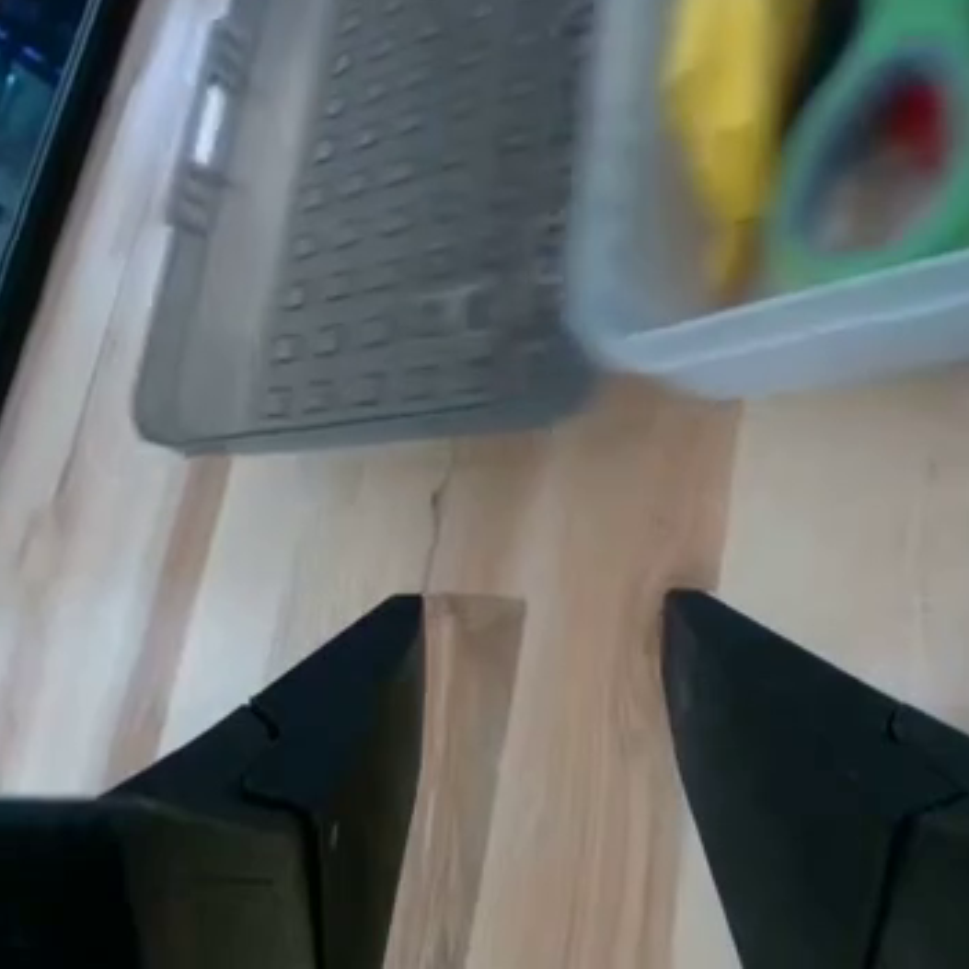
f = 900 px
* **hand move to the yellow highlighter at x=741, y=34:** right: 4.4 cm, up: 7.8 cm, forward: 10.0 cm
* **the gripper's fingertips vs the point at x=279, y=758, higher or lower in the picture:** higher
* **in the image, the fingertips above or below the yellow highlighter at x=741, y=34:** below
